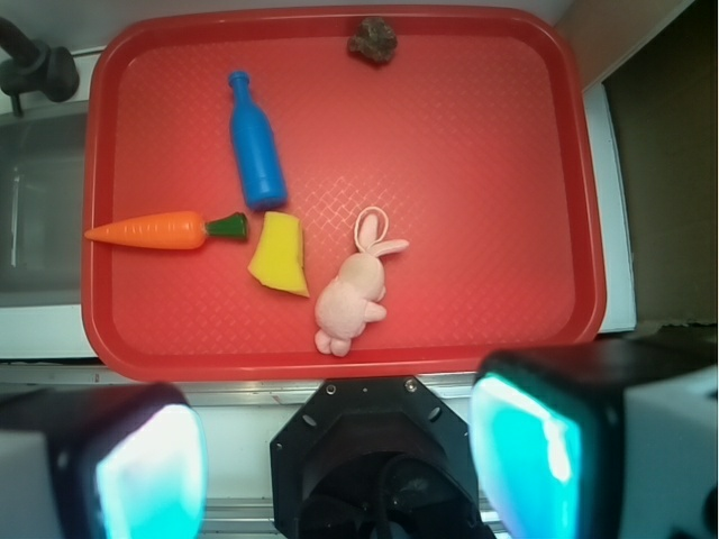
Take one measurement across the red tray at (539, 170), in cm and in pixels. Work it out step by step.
Physical size ≈ 41.3 cm
Opposite edges: (84, 203), (594, 180)
Apparent size = √((594 - 84)² + (203 - 180)²) = 511 px
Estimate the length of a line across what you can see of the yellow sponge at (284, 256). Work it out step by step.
Physical size ≈ 5.6 cm
Opposite edges: (276, 290), (295, 217)
Apparent size = √((295 - 276)² + (290 - 217)²) = 75 px
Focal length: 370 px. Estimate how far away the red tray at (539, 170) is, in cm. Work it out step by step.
Depth = focal length · physical size / apparent size = 370 · 41.3 / 511 = 29.9 cm
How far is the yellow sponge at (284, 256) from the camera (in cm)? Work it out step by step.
Depth = focal length · physical size / apparent size = 370 · 5.6 / 75 = 27.6 cm
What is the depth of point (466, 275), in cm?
29.8
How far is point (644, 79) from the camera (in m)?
0.276
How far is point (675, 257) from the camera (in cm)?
27.2
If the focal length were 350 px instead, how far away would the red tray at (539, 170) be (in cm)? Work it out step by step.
Depth = focal length · physical size / apparent size = 350 · 41.3 / 511 = 28.3 cm
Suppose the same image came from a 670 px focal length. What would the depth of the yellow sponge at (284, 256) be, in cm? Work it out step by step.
Depth = focal length · physical size / apparent size = 670 · 5.6 / 75 = 50.0 cm
